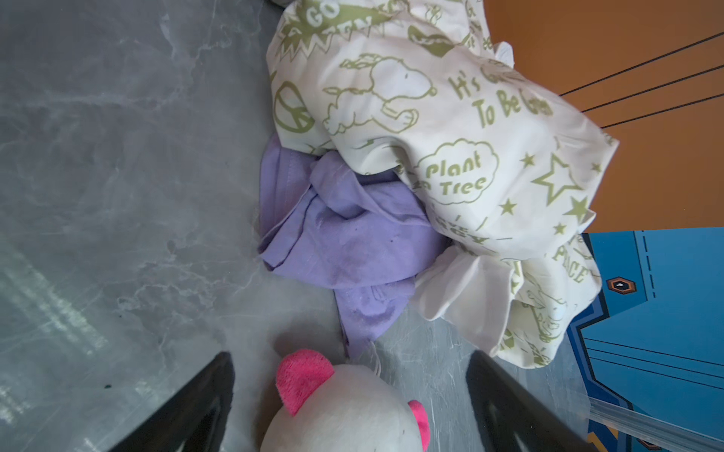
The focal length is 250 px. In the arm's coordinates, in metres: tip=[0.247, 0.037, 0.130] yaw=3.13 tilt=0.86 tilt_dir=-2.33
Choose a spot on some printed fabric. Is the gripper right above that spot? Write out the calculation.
Printed fabric: at (451, 117)
Where the gripper would land: (252, 313)
Offset right in the picture ~ 0.056 m
Offset up in the picture ~ 0.106 m
Picture right, in the arm's axes = (cos(yaw), sin(yaw)) = (cos(3.13), sin(3.13)) = (-1.000, 0.012)
Picture up, in the arm's axes = (-sin(yaw), cos(yaw)) = (-0.012, -1.000)
Move = offset right * picture right + offset up * picture up = 0.056 * (-1.000, 0.012) + 0.106 * (-0.012, -1.000) = (-0.057, -0.105) m
New position = tip + move = (0.247, 0.037) + (-0.057, -0.105) = (0.190, -0.068) m
Length of the move = sqrt((-0.057)**2 + (-0.105)**2) = 0.119 m
Lined up (within 0.02 m)? 0.119 >= 0.02, so no
